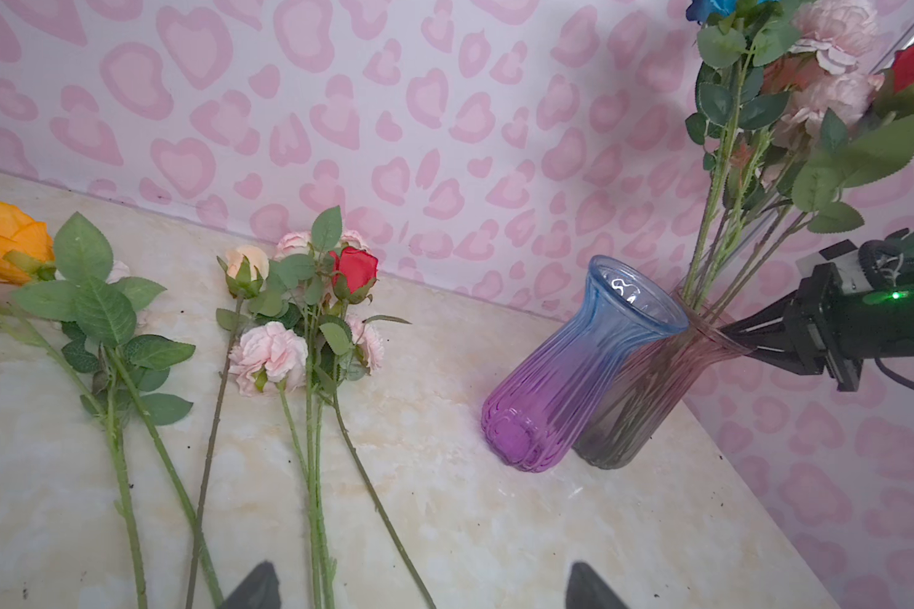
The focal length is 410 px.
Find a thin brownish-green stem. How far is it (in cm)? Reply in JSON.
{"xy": [379, 505], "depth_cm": 37.2}
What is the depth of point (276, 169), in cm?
55.6
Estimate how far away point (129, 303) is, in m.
0.36
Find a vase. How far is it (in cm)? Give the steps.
Pixel: (539, 408)
Edges: (510, 464), (648, 280)
Span in the image = sqrt((648 - 510)^2 + (464 - 280)^2) = 230 px
Real span ≈ 22.9 cm
Distance = focal length * real span / span in the image = 410 * 22.9 / 230 = 40.8 cm
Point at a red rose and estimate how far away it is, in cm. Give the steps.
Pixel: (354, 264)
Edges: (335, 274), (377, 261)
Span in the image = sqrt((377 - 335)^2 + (274 - 261)^2) = 44 px
Real span ≈ 4.9 cm
Distance = focal length * real span / span in the image = 410 * 4.9 / 44 = 45.7 cm
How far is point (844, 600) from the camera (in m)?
0.59
